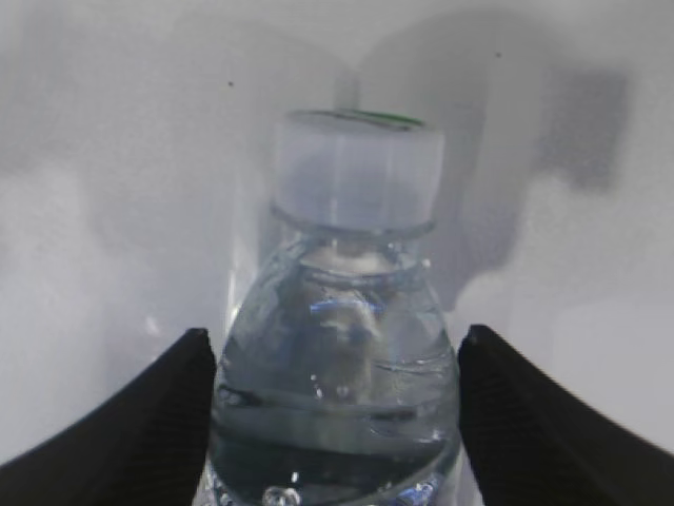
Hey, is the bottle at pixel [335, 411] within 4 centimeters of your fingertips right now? yes
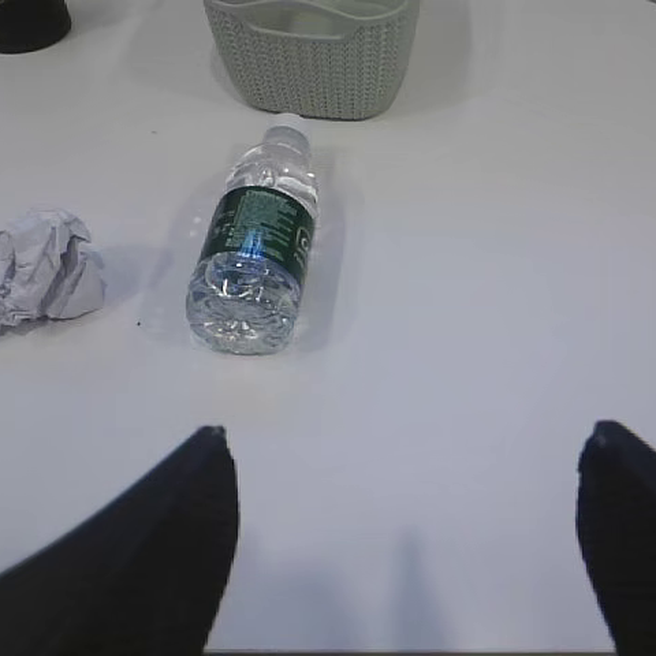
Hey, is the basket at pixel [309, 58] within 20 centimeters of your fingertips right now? no
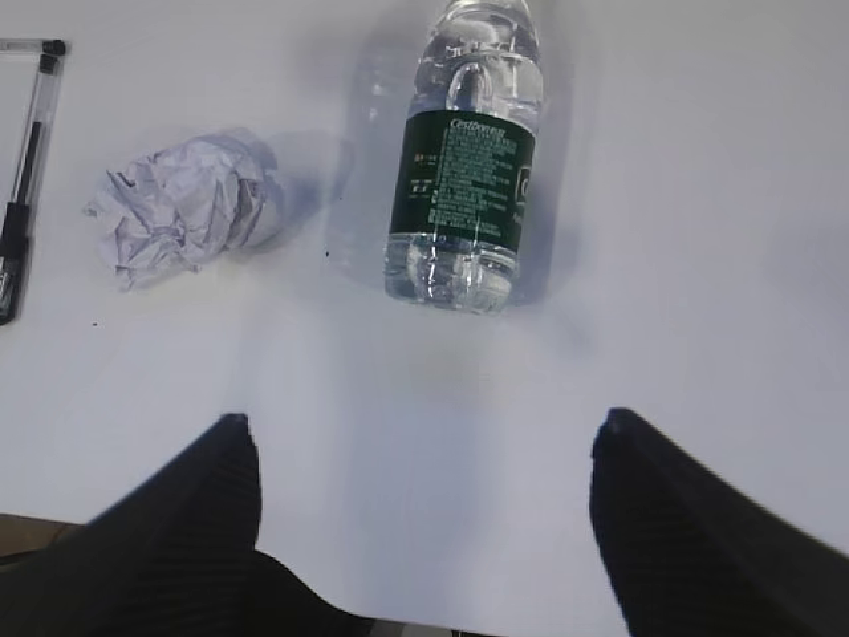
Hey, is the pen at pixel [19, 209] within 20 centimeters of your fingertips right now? no
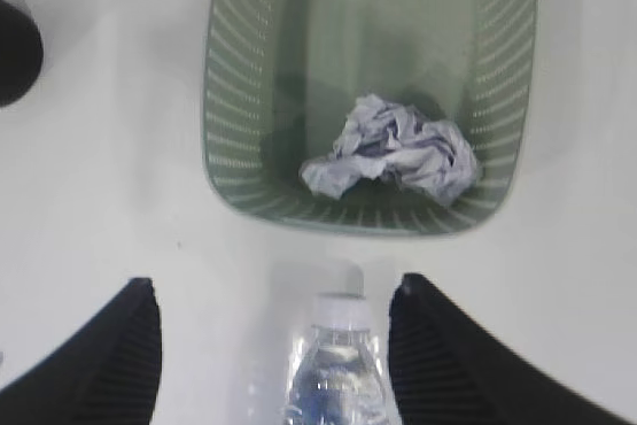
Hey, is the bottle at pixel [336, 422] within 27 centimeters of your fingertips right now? yes
